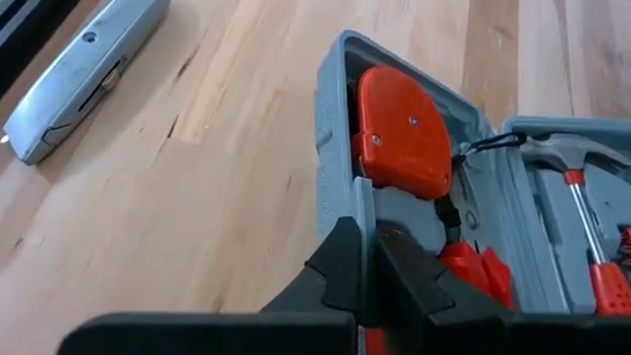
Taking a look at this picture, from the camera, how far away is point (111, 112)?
25.0cm

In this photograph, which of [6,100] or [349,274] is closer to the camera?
[349,274]

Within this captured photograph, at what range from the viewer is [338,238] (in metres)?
0.089

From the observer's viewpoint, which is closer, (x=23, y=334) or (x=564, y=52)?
(x=23, y=334)

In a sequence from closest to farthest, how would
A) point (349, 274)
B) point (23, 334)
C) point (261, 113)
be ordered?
point (349, 274) < point (23, 334) < point (261, 113)

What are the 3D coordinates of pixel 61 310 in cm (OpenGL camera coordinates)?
(-13.2, -6.9, -19.9)

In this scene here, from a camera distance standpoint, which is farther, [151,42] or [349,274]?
[151,42]

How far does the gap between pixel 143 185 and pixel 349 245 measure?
0.610 ft

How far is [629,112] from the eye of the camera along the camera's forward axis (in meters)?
0.278

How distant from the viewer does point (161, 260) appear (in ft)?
0.706

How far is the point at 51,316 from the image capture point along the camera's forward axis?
0.198 metres

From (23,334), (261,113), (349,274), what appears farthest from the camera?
(261,113)

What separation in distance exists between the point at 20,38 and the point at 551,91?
0.368m

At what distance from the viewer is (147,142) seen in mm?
244

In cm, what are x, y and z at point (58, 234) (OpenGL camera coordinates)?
(-14.5, -3.2, -21.5)

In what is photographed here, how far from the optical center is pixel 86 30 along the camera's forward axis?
235 mm

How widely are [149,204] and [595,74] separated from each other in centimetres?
34.8

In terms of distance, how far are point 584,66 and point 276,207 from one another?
10.79 inches

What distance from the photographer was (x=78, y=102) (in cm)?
23.3

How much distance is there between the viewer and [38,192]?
0.223 meters

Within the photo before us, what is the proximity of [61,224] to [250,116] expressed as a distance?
0.424 feet

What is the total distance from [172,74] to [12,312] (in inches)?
6.64

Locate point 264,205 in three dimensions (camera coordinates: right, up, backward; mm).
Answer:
(-32, -17, -236)
